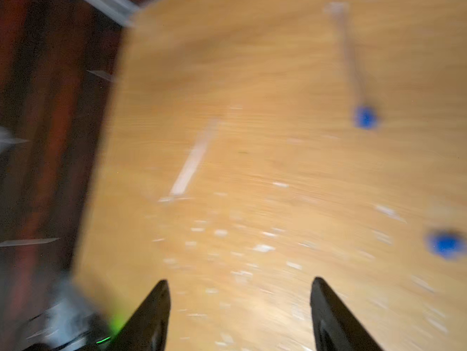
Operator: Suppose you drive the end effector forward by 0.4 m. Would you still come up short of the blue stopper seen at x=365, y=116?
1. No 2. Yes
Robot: 1.
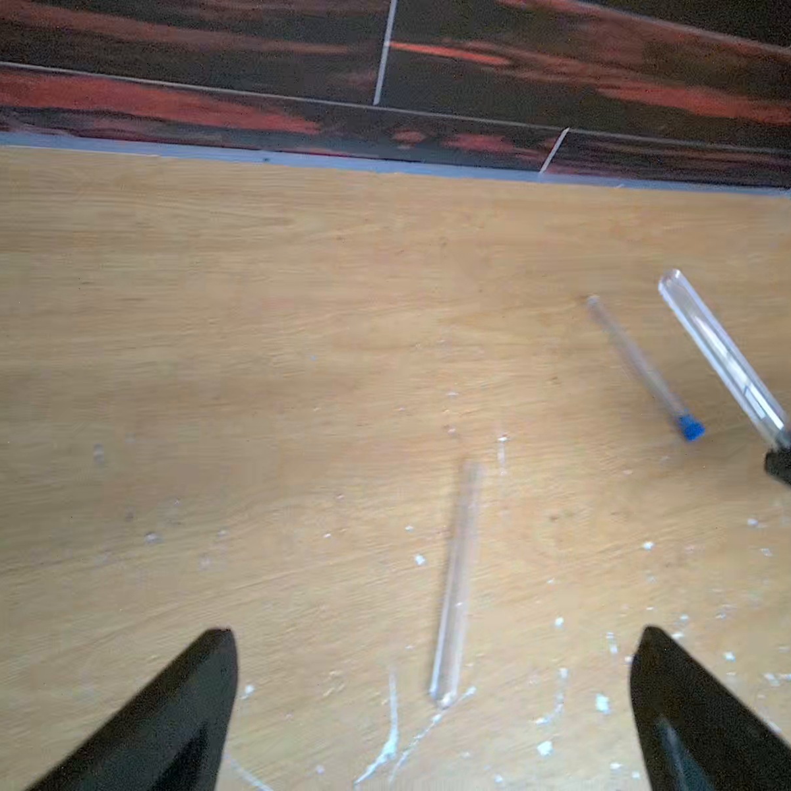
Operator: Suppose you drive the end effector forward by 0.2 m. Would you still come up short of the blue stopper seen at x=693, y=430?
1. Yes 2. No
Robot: 1.
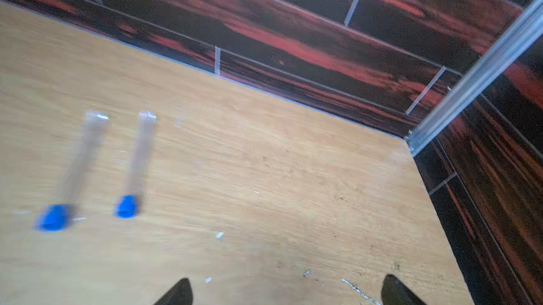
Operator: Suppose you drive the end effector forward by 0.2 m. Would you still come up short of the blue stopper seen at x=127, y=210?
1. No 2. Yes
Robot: 1.
